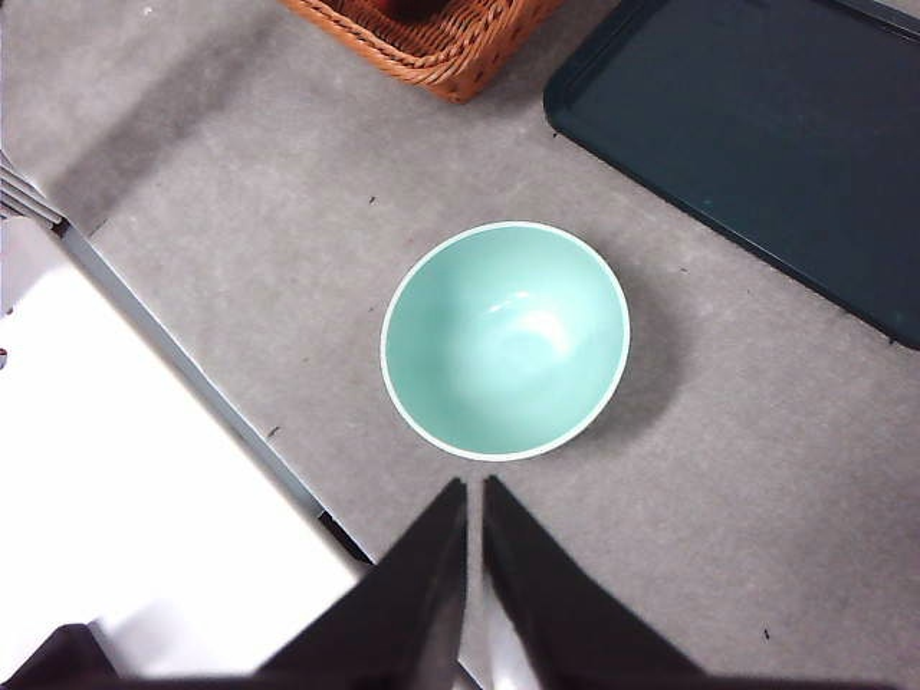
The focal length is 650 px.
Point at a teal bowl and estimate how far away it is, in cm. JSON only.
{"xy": [505, 339], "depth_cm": 35.8}
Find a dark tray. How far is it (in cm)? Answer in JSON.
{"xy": [762, 144], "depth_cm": 36.0}
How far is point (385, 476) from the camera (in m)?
0.354
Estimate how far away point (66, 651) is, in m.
0.356
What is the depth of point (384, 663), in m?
0.068
